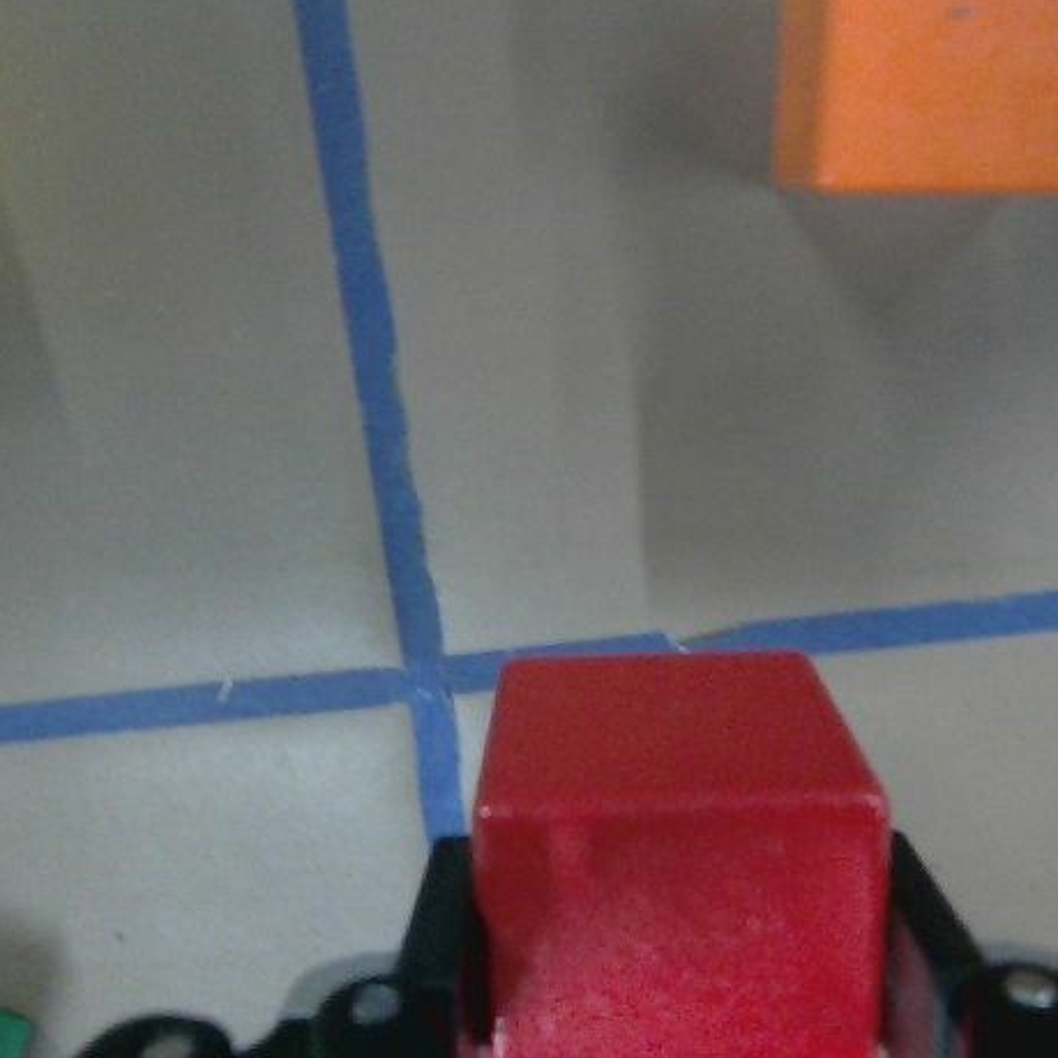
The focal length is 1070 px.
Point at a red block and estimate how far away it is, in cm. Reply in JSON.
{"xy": [676, 837], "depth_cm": 12.3}
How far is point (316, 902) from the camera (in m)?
0.256
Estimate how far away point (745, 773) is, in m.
0.127
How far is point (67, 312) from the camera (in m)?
0.216
